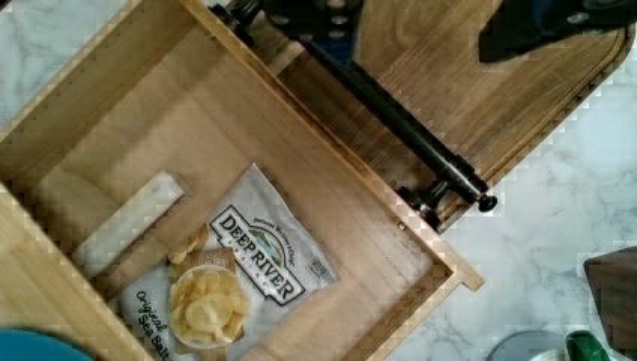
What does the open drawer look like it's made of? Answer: Light-coloured wood
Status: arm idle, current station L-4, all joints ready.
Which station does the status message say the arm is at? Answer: Station L-4
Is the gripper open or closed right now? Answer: The gripper looks open, with its two black fingers apart.
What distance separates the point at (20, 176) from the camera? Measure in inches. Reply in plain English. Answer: The point at (20, 176) has a depth from the camera of 17.6in.
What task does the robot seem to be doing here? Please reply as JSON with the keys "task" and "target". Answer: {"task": "opening or closing a drawer, or handling what is inside it", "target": "wooden drawer"}
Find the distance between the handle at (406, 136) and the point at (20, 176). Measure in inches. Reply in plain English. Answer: The direct distance between the handle at (406, 136) and the point at (20, 176) works out to 14.4in.
